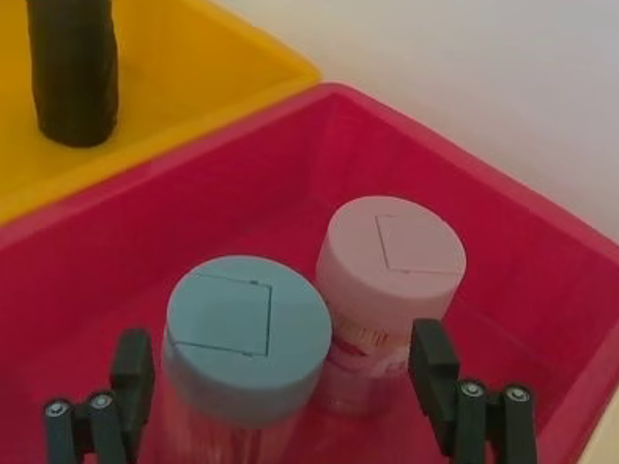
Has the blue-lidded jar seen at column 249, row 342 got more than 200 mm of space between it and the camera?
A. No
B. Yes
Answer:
A
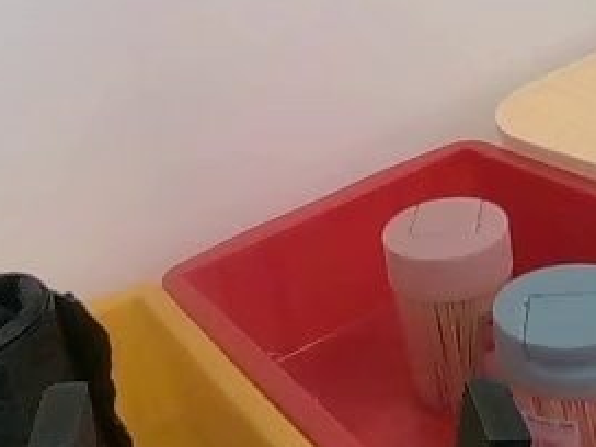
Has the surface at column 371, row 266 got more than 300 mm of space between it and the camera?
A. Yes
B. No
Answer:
A
